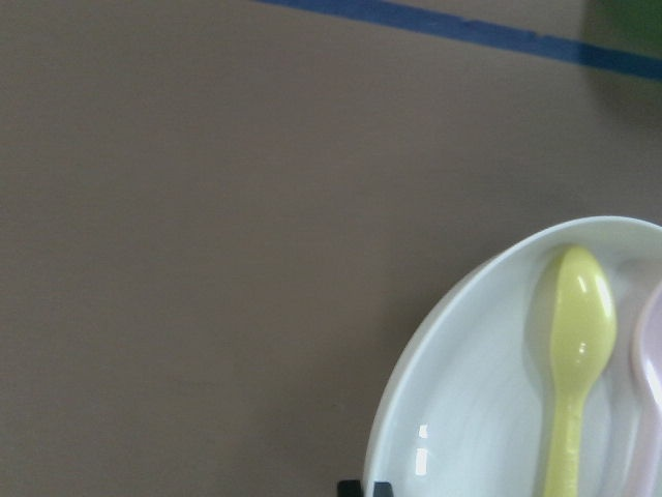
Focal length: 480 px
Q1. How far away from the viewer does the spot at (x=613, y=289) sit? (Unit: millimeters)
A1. About 193 mm.

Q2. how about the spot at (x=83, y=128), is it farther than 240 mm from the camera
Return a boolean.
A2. False

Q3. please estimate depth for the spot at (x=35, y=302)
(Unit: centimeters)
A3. About 17.6 cm.

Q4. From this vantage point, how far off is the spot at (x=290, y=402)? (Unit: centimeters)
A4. About 19.4 cm.

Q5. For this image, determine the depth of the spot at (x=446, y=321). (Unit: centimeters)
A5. About 17.1 cm.

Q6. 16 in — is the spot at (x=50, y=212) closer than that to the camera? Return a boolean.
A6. True

